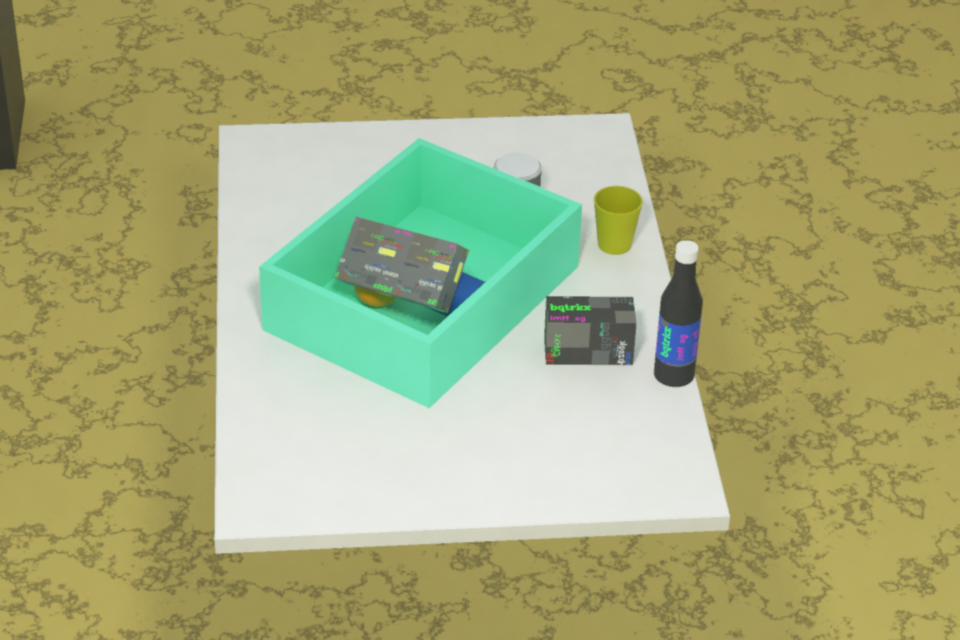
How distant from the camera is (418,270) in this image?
310.9cm

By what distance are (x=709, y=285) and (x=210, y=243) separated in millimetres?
1038

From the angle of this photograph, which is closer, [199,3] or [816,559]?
[816,559]

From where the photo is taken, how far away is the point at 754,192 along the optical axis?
470.5cm

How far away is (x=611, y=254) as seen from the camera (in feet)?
11.022

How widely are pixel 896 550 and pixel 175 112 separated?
1963mm

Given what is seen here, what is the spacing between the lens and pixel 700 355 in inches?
168.39

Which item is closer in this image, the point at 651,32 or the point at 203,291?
the point at 203,291

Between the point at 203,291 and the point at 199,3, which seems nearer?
the point at 203,291

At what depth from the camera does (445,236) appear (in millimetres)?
3381

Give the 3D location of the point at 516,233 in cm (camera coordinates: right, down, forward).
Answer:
(5.6, -13.4, 335.2)

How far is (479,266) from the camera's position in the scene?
3.325 metres

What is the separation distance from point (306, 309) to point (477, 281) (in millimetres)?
250

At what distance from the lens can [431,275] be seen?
309.6 cm

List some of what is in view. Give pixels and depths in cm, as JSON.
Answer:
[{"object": "cup", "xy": [616, 218], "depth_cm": 330.2}, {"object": "bottle", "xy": [679, 321], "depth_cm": 304.4}]

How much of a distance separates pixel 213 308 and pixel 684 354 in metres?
1.518

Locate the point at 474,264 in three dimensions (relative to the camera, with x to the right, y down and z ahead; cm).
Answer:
(-0.8, -8.5, 332.8)

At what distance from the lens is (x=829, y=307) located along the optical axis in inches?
173.35
